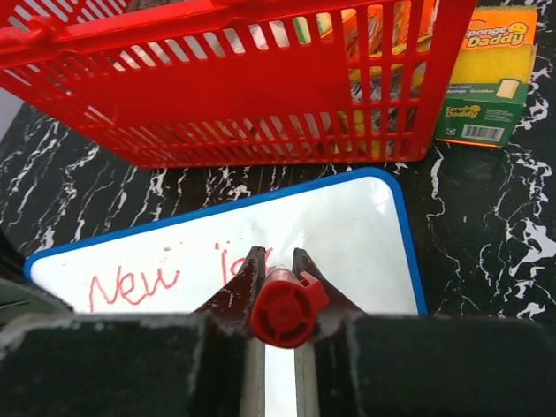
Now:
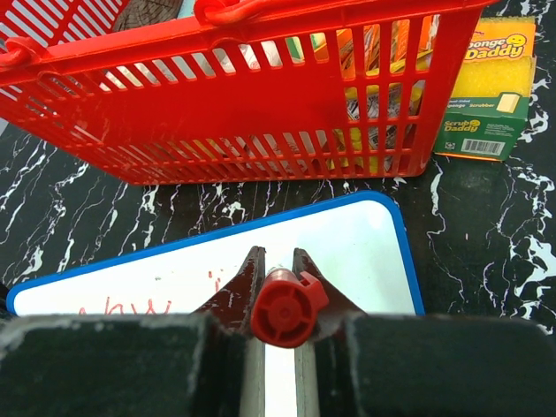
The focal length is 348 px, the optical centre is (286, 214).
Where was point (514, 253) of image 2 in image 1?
[510, 235]
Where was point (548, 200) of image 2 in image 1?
[545, 185]
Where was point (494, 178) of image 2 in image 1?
[493, 164]
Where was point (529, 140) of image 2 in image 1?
[528, 127]
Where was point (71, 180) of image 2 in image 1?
[81, 164]
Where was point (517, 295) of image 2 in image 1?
[512, 275]
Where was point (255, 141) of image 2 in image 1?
[262, 124]
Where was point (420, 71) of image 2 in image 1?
[420, 52]
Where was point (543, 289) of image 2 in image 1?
[537, 269]
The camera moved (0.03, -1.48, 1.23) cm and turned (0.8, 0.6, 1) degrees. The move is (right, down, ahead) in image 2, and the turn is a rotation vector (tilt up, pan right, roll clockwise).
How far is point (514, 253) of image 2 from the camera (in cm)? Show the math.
In image 1: (510, 235)
Lens distortion: small
Corrected for the turn = (510, 235) rotated by (-0.8, -0.6, -1) degrees = (505, 236)
Parallax in y = 236 − 253 = -17 px
Pixels from centre = 236 − 214 = 22 px
Depth = (focal length × move down − pixels from centre × move ahead) ÷ parallax = (348 × (-1.48) − 22 × 1.23) ÷ (-17) = (-515.04 − 27.06) ÷ (-17) = -542.1 ÷ (-17) = 31.9 cm
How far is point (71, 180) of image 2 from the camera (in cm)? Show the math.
In image 1: (81, 164)
Lens distortion: small
Corrected for the turn = (81, 164) rotated by (-0.8, -0.6, -1) degrees = (76, 172)
Parallax in y = 172 − 180 = -8 px, too small to triangulate
Depth ≈ 53.2 cm
